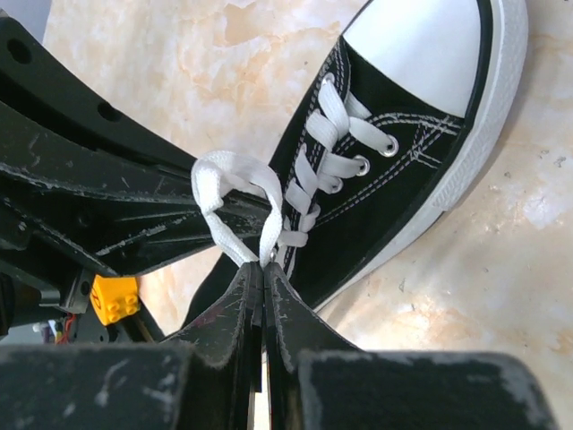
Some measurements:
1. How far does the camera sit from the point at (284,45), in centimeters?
24.5
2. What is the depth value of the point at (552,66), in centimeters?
16.2
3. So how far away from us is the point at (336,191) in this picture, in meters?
0.186
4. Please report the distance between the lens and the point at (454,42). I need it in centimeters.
15.0
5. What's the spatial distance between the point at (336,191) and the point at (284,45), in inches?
4.5
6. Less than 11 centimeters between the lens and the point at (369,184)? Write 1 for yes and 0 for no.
0
